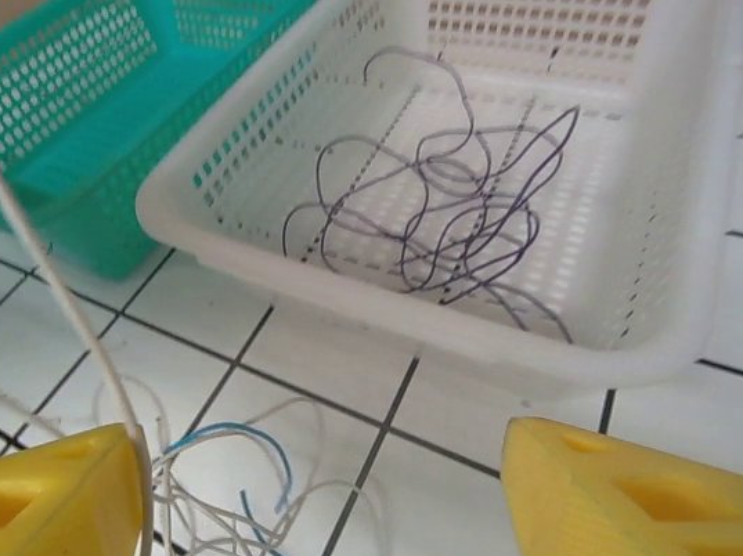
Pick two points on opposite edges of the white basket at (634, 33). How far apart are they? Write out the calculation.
Physical size ~ 26.6 cm
Edge pixels: (190, 133), (730, 182)
Size in the image = sqrt((730 - 190)**2 + (182 - 133)**2) = 542 px
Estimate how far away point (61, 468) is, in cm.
7.4
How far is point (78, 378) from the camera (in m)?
0.348
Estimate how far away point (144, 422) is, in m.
0.319
